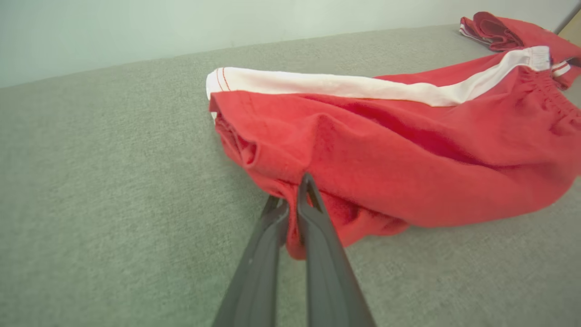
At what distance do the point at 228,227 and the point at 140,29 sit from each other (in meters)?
0.405

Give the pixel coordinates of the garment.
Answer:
(409,173)

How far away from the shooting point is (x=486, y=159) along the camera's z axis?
0.145 metres

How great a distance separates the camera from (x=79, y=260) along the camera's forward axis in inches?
4.53

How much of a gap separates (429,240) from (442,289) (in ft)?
0.100

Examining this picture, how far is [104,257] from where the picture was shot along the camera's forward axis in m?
0.118

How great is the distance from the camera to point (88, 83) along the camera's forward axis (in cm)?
20.9

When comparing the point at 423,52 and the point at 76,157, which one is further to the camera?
the point at 423,52

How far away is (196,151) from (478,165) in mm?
197

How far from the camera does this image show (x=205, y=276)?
4.67 inches

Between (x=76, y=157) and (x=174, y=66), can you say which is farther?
(x=174, y=66)

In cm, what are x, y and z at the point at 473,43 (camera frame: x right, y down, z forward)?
(31.3, -22.4, 36.0)

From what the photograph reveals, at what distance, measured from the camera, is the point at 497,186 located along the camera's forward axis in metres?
0.135

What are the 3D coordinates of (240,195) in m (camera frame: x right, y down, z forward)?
(-0.034, 0.015, 0.147)

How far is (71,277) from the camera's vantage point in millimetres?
110

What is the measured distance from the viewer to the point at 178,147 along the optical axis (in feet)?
0.540

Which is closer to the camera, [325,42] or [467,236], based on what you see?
[467,236]

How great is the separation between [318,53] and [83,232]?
0.293 m
